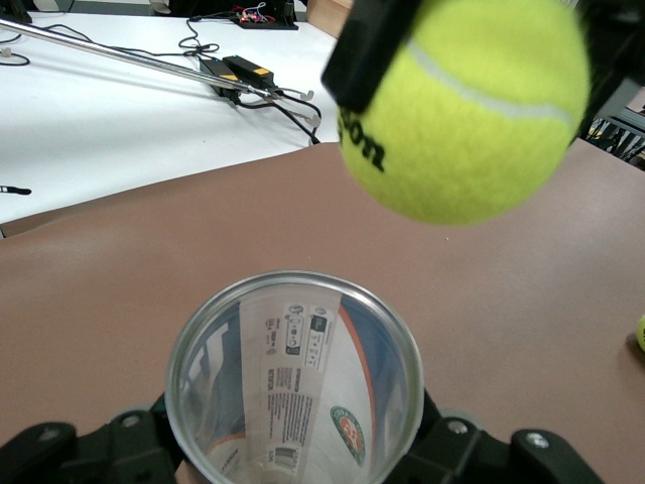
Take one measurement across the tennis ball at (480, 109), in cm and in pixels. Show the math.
Actual size ≈ 5.8 cm
Edge pixels: (399, 47), (556, 167)
Apparent size = √((556 - 399)² + (167 - 47)²) = 198 px
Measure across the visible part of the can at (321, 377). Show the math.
Actual size ≈ 8.3 cm
Edge pixels: (167, 377), (422, 377)
Apparent size = 422 - 167 = 255 px
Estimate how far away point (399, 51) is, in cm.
10.7
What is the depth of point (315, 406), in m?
0.18
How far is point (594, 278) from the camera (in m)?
0.55
